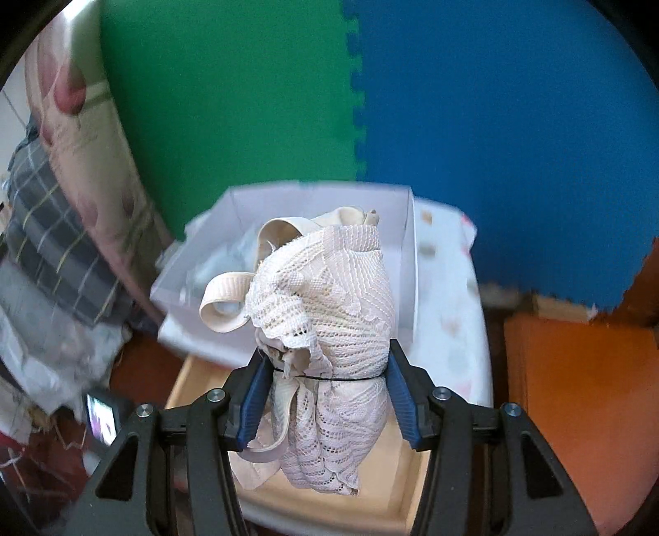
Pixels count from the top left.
How far is the spot at pixel (259, 467) from the spot at pixel (178, 423)? (in cm) Number only. Answer: 8.3
How much distance lies between the spot at pixel (422, 301) and the spot at pixel (227, 109), point to point? (in cm) Number only. Answer: 53.6
Of the spot at pixel (422, 301) and the spot at pixel (227, 109), which has the smaller depth? Answer: spot at pixel (422, 301)
Seen from the camera, which is farther off, the spot at pixel (358, 290) or the spot at pixel (178, 423)? Answer: spot at pixel (358, 290)
